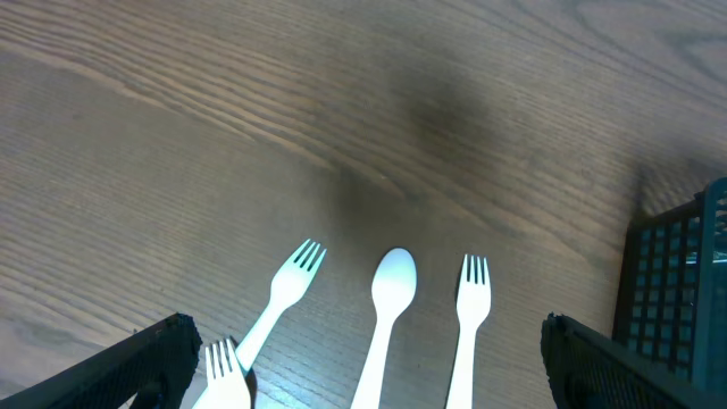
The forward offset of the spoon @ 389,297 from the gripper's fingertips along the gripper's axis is 0.15 m.
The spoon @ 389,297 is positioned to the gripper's right.
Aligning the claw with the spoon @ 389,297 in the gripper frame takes 0.02 m to the right and 0.11 m down.
